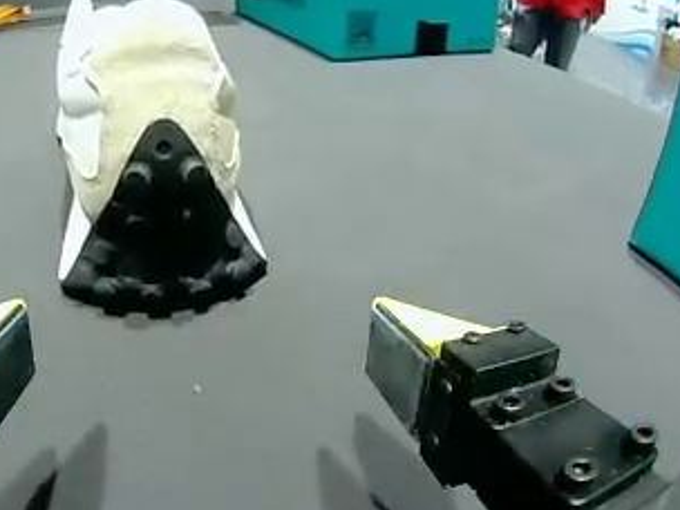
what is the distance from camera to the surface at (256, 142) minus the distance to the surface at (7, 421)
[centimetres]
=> The gap is 20.3 centimetres.
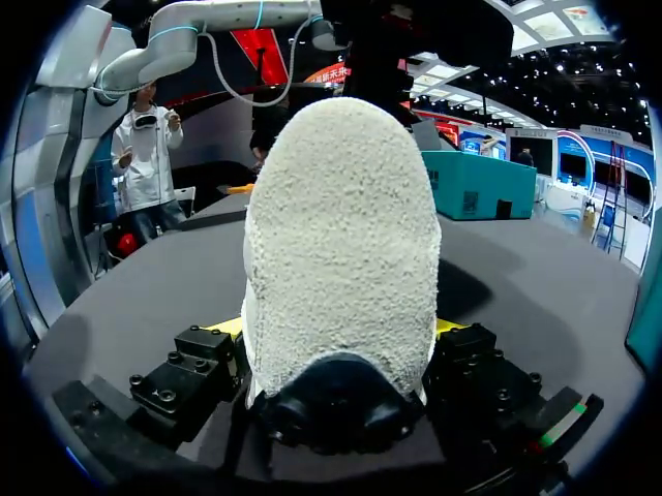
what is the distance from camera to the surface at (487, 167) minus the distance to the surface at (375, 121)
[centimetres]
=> The gap is 29.6 centimetres.
